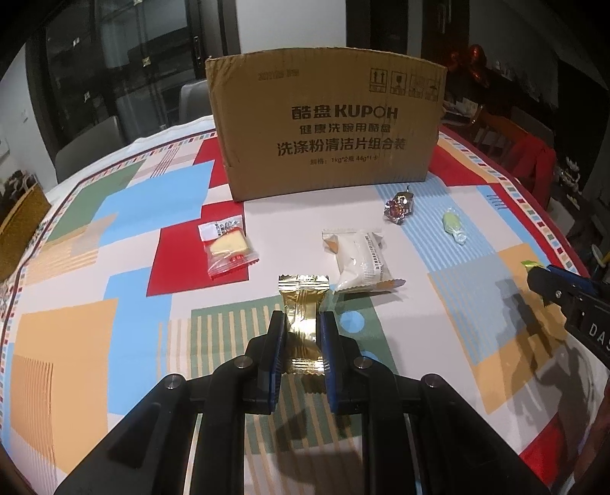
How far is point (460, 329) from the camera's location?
14.1 cm

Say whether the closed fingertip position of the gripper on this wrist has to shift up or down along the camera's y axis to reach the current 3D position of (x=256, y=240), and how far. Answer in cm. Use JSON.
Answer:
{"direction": "up", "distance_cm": 5.1}

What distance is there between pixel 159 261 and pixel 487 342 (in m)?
0.291

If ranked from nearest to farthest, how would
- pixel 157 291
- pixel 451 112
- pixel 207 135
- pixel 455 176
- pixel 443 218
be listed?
pixel 157 291
pixel 443 218
pixel 455 176
pixel 207 135
pixel 451 112

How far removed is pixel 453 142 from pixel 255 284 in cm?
48.4

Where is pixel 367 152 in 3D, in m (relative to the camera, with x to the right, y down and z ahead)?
(0.066, -0.108, 0.214)

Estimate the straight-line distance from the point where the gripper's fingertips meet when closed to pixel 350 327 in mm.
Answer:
40

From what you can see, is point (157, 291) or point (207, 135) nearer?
point (157, 291)

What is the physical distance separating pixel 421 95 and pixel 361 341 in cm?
22.9

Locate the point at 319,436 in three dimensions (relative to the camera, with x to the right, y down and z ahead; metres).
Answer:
(0.010, 0.102, 0.106)

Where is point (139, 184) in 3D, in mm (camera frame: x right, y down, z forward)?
(-269, -123, 306)

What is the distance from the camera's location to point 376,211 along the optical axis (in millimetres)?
226

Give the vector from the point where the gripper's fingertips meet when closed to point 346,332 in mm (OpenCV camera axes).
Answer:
(29, 14, 18)

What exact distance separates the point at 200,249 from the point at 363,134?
18.8 cm

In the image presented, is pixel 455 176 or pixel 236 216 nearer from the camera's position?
pixel 236 216

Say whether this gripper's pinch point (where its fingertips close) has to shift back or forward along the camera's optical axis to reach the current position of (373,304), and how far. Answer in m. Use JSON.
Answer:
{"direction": "forward", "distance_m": 0.030}

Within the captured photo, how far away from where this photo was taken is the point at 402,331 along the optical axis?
14.6 cm

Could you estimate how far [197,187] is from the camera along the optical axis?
0.272 metres

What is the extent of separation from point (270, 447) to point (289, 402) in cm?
3.2

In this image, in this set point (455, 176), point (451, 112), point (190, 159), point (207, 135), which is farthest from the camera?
point (451, 112)

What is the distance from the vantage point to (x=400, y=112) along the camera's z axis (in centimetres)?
18.1

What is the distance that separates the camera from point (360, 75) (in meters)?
0.150

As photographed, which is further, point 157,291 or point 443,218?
point 443,218

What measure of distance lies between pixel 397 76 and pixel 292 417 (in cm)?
27.7

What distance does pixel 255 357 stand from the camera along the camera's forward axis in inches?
3.10

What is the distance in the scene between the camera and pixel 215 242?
194 millimetres

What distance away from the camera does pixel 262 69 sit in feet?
0.453
